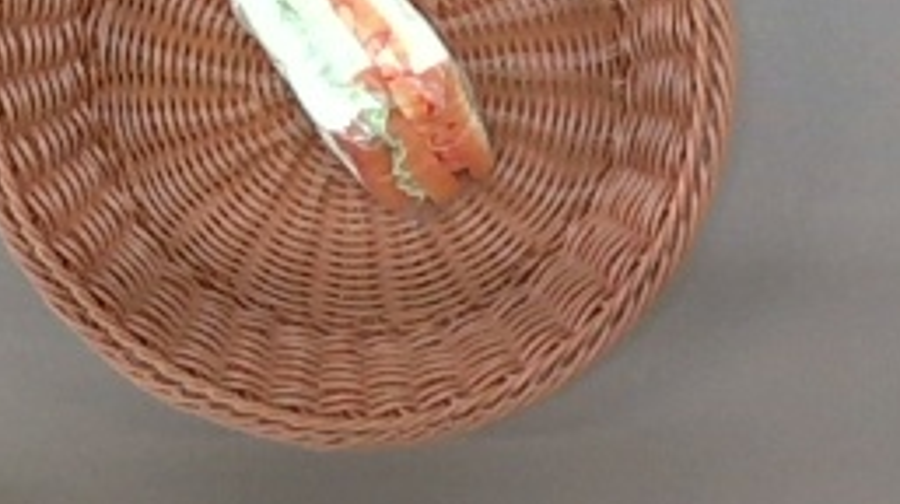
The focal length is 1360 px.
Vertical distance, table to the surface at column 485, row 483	0.0 inches
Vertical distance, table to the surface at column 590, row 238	1.0 inches
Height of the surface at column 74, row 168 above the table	1.0 inches
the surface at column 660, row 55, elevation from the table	1.2 inches
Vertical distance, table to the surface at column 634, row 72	0.7 inches
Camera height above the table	22.6 inches
